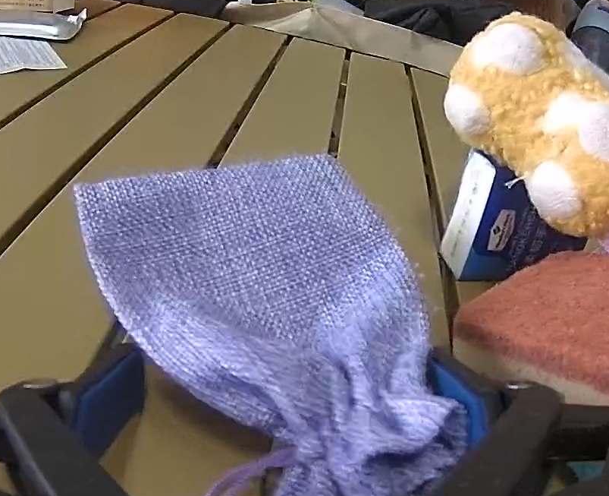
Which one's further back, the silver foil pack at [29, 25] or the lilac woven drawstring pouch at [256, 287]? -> the silver foil pack
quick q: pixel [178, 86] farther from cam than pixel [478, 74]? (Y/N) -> Y
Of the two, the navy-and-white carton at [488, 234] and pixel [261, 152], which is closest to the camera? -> the navy-and-white carton at [488, 234]
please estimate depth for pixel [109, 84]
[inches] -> approx. 13.6 inches
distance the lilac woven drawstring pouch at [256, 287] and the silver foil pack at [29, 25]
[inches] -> approx. 14.0 inches
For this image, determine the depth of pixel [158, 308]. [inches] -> approx. 5.9 inches
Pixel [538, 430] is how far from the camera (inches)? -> approx. 3.3 inches
